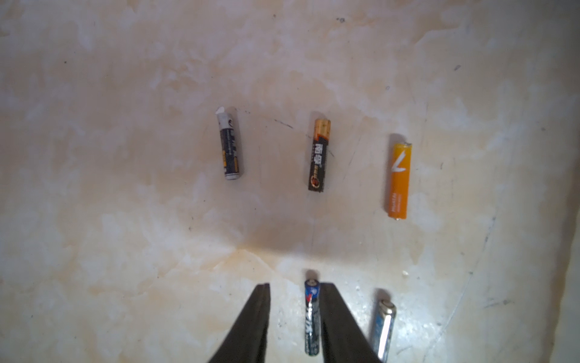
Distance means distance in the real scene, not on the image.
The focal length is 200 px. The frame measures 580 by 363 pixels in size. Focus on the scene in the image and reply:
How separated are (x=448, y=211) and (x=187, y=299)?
19.1 cm

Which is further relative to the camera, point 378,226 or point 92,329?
point 92,329

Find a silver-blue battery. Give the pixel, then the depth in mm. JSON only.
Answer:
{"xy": [384, 328], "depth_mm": 125}

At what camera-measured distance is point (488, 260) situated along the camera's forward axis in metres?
0.124

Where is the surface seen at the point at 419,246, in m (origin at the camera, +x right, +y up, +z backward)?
(0.080, -0.040, -0.130)

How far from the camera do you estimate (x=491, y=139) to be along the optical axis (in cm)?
12.3

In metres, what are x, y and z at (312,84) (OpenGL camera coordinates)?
(0.013, 0.060, -0.139)

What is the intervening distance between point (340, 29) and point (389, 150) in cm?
8.2

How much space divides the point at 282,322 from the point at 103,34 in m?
0.250

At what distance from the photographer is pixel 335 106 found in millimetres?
137

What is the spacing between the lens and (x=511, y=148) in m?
0.122

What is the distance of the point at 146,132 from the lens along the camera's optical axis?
0.517 ft

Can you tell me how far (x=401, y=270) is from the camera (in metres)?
0.131

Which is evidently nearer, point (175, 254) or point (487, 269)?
point (487, 269)

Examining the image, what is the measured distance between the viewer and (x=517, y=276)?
0.122 meters

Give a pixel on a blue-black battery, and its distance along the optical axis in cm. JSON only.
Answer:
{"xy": [312, 317], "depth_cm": 13.2}

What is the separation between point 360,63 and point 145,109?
16.2 centimetres

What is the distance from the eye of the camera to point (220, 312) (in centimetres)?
15.0

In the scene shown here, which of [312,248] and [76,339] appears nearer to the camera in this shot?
[312,248]
